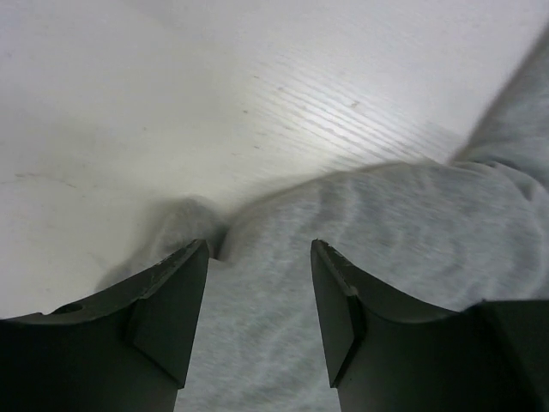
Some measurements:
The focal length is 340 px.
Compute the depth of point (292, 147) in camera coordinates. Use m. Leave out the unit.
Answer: 0.237
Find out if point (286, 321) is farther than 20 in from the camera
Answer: no
